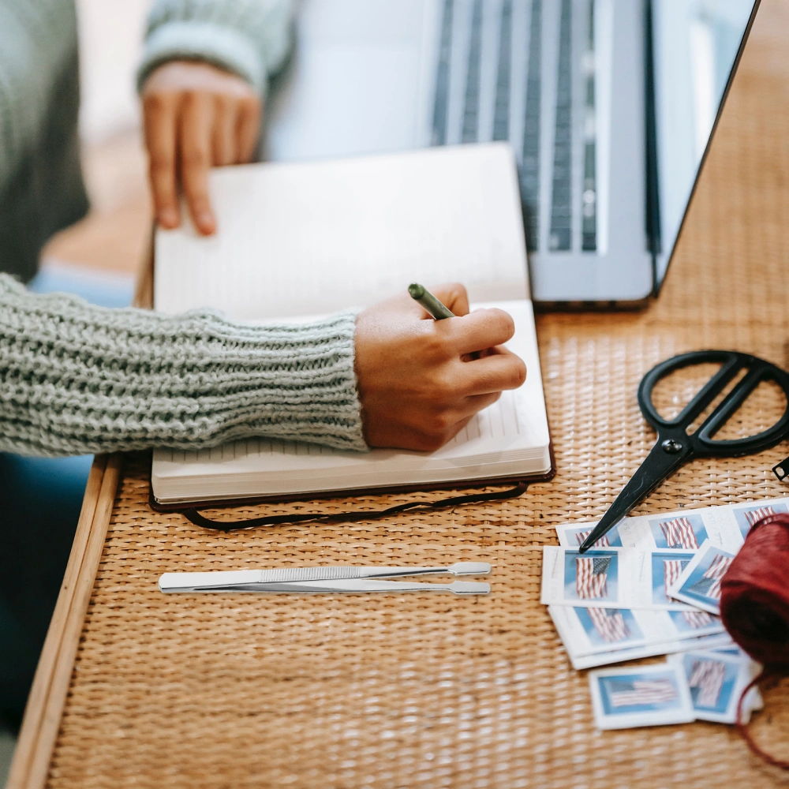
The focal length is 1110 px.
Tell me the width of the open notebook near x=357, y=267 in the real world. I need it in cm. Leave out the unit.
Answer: 22.4
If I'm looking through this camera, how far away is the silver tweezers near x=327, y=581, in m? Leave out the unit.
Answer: 0.500
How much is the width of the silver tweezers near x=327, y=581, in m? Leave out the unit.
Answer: 0.011
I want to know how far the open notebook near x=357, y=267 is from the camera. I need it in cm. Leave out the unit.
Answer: 59.4
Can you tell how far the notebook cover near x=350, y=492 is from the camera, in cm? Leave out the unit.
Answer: 52.6
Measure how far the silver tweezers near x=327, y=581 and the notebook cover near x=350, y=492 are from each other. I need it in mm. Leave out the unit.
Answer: 47
